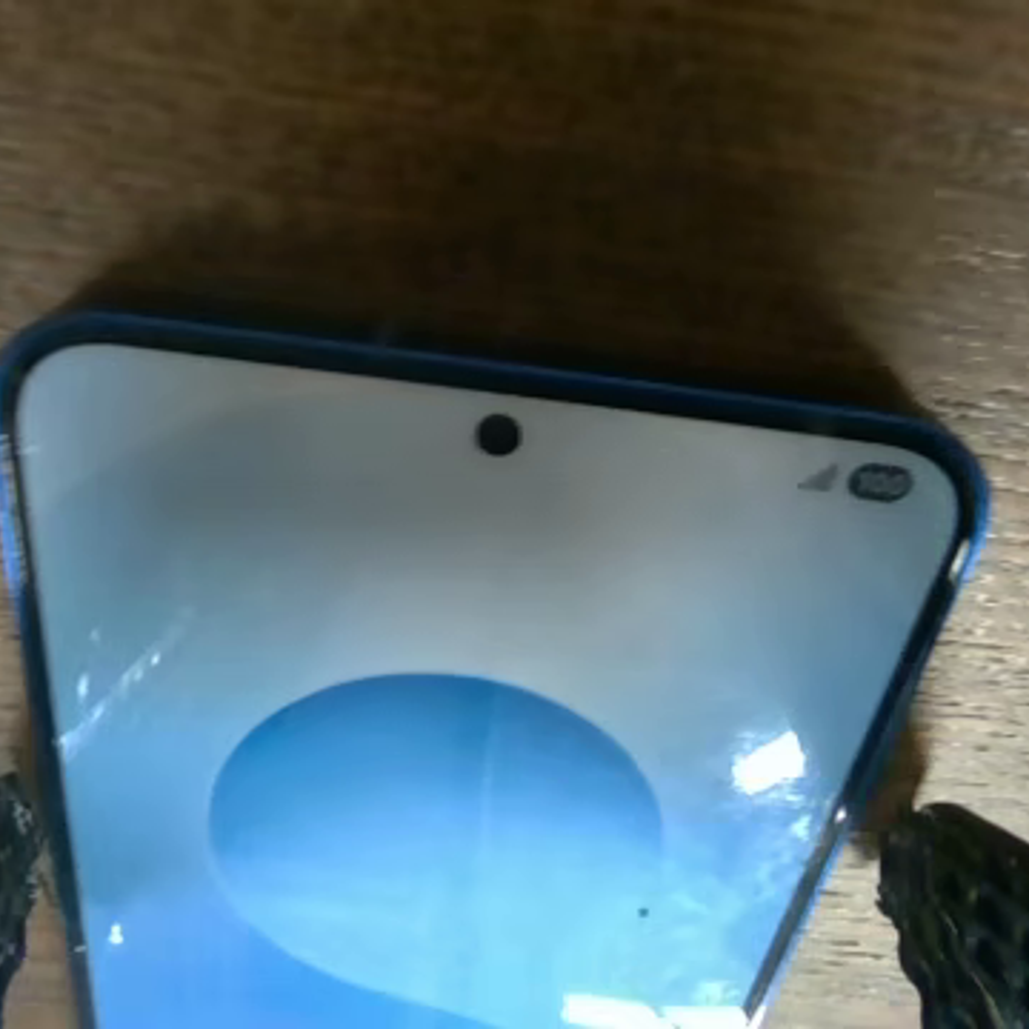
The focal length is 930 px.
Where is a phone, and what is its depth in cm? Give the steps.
Pixel: (481, 618)
Endpoints: (30, 671), (918, 671)
Size in pixels = 918 − 30 = 888 px
Actual size ≈ 7.7 cm
Distance = focal length × actual size ÷ size in pixels = 930 × 7.7 ÷ 888 = 8.1 cm
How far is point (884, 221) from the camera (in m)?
0.069
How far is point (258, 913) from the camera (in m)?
0.096
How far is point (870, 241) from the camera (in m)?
0.070
